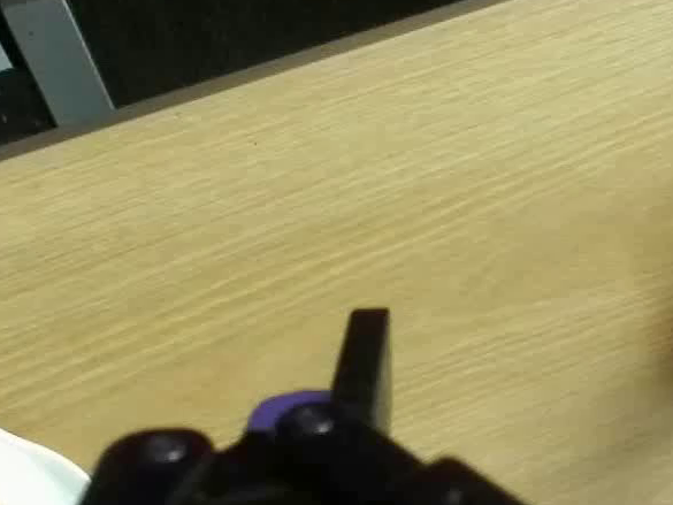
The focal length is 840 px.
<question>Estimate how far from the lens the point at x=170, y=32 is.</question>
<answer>1185 mm</answer>
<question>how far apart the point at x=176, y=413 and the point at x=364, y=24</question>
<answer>873 mm</answer>
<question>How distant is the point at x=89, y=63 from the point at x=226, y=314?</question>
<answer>831 mm</answer>
